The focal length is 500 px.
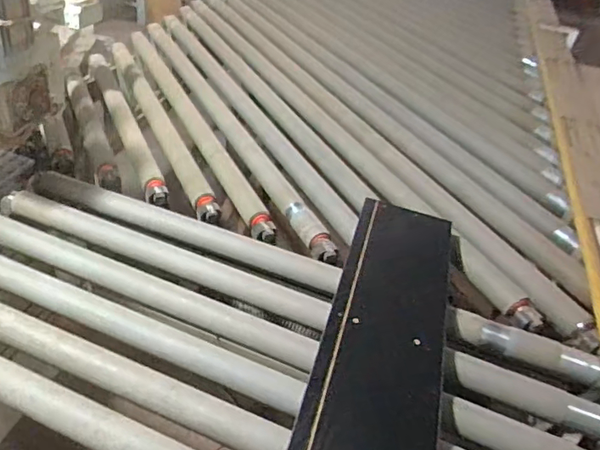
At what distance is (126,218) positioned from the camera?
1018 millimetres

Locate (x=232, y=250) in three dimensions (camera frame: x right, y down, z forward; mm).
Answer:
(-138, 52, 988)

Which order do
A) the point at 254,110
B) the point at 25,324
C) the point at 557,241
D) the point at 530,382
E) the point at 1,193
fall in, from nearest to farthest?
the point at 25,324, the point at 530,382, the point at 1,193, the point at 557,241, the point at 254,110

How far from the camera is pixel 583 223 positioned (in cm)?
114.0

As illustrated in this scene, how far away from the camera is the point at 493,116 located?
166.9 cm

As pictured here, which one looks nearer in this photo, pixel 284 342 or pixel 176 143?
pixel 284 342

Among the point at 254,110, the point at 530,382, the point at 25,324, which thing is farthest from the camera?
the point at 254,110

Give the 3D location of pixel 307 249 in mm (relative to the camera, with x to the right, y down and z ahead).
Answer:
(10, 48, 1015)

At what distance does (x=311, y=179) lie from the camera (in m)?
1.21

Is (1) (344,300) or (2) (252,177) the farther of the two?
(2) (252,177)

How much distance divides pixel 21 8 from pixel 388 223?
29.46 inches

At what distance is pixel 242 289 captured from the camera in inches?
35.87

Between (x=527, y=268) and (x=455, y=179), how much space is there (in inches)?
14.50

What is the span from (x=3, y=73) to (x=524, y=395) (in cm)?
99.6

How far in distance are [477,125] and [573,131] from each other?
277 mm

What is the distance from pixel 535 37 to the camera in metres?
2.08

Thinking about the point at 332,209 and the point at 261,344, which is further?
the point at 332,209

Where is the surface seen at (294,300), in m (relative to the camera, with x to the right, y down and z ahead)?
(-0.015, 0.129, 0.858)

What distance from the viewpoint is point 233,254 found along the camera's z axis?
3.242ft

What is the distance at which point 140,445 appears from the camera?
0.63 metres

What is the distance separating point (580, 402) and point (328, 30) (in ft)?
5.80

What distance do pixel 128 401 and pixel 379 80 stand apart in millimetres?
1549

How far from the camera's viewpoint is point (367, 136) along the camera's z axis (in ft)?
4.49
